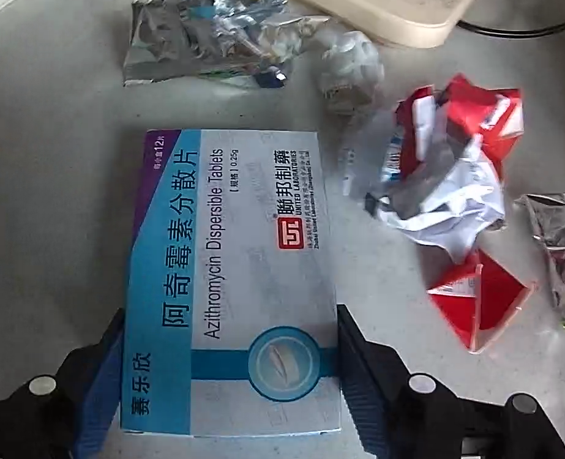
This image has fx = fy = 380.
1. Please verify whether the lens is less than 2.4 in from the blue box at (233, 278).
No
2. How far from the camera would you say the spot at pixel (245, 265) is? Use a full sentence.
Judging by eye, the spot at pixel (245, 265) is 4.3 in from the camera.
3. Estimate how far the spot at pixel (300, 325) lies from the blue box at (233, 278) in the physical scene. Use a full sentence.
The straight-line distance between the blue box at (233, 278) and the spot at pixel (300, 325) is 0.9 in.
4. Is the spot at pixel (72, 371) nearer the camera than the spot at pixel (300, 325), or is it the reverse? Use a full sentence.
Between the spot at pixel (72, 371) and the spot at pixel (300, 325), the one more in the foreground is the spot at pixel (72, 371).
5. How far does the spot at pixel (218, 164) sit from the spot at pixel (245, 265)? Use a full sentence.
Measured point to point, the spot at pixel (245, 265) and the spot at pixel (218, 164) are 1.4 in apart.
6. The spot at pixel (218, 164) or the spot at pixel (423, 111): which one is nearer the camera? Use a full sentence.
Out of the spot at pixel (218, 164) and the spot at pixel (423, 111), closest to the camera is the spot at pixel (423, 111).
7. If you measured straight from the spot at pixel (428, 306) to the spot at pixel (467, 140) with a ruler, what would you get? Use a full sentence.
A string stretched from the spot at pixel (428, 306) to the spot at pixel (467, 140) would measure 2.7 in.
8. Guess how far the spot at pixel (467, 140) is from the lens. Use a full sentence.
In this image, the depth of the spot at pixel (467, 140) is roughly 3.9 in.
